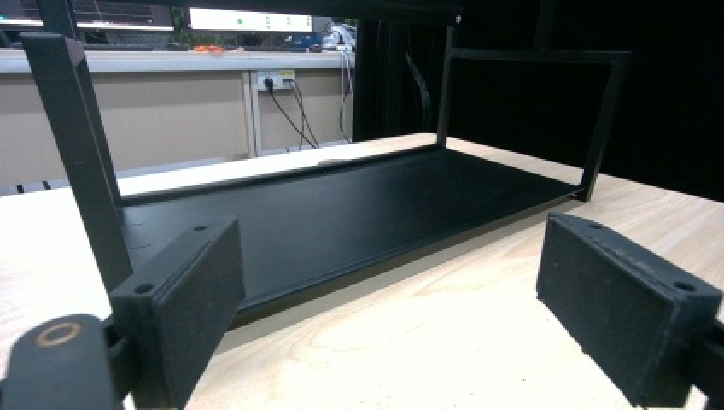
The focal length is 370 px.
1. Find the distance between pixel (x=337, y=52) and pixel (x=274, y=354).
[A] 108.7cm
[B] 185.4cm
[B] 185.4cm
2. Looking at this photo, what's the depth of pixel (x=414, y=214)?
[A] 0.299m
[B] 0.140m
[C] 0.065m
[A] 0.299m
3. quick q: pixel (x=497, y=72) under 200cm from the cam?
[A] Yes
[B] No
[A] Yes
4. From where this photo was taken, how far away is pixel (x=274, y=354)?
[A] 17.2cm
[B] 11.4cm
[A] 17.2cm
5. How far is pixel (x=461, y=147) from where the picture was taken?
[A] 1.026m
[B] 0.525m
[B] 0.525m
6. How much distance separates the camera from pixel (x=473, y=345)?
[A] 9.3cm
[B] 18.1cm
[B] 18.1cm
